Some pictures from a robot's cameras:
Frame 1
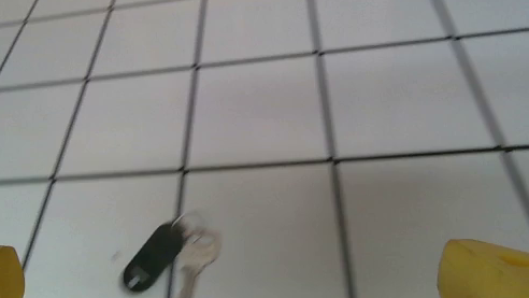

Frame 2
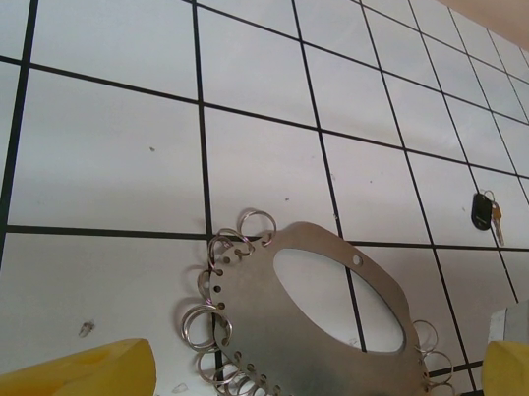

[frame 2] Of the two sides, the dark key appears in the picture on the right.
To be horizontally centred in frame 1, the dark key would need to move right.
